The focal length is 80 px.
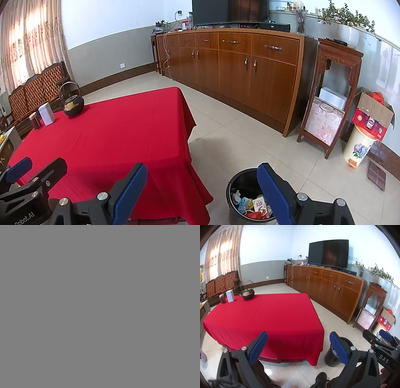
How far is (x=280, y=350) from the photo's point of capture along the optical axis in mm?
444

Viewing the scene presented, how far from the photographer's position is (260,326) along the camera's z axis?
383 millimetres

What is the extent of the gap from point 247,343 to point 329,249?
2009 mm

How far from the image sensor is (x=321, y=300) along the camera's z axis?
59.10 inches

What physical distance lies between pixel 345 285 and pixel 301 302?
836mm

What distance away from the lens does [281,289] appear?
7.503 ft

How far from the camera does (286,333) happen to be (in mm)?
367

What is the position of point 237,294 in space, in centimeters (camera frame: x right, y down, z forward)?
(-185.4, -48.5, 178.7)

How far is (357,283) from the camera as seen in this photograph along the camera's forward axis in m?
0.77

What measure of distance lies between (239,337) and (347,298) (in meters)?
1.36

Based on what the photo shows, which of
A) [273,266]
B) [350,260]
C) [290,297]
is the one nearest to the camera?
[290,297]

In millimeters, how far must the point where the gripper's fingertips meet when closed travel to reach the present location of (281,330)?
259

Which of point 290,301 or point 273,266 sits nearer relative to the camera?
point 290,301

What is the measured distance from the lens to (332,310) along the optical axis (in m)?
1.33

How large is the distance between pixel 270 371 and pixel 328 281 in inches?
59.86

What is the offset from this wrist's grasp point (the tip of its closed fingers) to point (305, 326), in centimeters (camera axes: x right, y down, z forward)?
(4.3, 4.9, 27.0)

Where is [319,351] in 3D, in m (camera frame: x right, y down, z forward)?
(0.147, 0.273, 0.438)

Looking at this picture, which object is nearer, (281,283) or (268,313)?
(268,313)

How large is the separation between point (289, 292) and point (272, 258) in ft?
5.47

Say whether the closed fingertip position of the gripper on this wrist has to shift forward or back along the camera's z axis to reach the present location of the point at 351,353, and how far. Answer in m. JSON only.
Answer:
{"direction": "back", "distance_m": 0.071}

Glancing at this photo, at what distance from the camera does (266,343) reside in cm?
39.9

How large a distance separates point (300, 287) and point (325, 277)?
0.92 m

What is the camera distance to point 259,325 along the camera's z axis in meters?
0.38

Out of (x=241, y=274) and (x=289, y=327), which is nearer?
(x=289, y=327)

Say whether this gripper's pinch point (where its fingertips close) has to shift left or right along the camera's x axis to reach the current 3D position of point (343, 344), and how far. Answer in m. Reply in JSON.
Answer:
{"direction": "right", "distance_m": 0.057}

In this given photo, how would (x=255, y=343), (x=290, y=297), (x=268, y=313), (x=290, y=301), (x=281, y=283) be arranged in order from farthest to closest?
(x=281, y=283), (x=290, y=297), (x=290, y=301), (x=268, y=313), (x=255, y=343)

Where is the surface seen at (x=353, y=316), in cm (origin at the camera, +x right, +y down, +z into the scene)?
(99.0, 11.7, 108.7)
